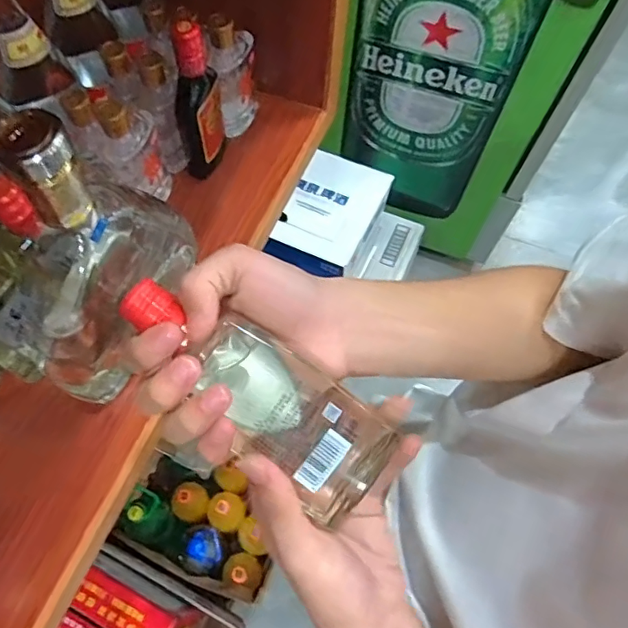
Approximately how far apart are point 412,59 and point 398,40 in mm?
59

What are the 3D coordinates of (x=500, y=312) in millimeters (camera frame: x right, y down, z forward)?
(127, -1, 373)

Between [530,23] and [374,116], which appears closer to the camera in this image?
[530,23]

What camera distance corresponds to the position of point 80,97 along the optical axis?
0.441m

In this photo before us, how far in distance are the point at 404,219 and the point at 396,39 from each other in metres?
0.569

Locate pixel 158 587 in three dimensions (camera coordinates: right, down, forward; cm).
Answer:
(-30.8, 53.7, 99.1)

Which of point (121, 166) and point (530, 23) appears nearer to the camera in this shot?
point (121, 166)

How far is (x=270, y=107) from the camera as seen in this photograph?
0.624 meters

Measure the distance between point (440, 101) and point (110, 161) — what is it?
3.491 ft

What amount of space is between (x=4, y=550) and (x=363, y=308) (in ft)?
1.365

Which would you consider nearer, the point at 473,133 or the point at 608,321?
the point at 608,321

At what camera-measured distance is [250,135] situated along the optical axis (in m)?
0.639

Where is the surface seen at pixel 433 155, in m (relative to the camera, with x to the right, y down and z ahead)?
(0.327, -0.442, 1.482)

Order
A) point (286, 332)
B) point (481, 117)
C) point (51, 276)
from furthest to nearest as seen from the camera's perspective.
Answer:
point (481, 117)
point (51, 276)
point (286, 332)

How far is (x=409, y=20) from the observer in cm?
116.6

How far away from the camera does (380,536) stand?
1.027ft

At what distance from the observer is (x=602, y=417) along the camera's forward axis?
0.296 m

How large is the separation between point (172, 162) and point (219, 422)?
0.400 meters

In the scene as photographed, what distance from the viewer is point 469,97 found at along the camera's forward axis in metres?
1.280

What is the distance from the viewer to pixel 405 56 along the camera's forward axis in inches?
49.19

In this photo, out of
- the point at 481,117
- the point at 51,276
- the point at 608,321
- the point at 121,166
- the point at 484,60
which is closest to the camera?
the point at 608,321

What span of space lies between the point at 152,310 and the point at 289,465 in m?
0.112

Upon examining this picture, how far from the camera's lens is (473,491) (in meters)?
0.381
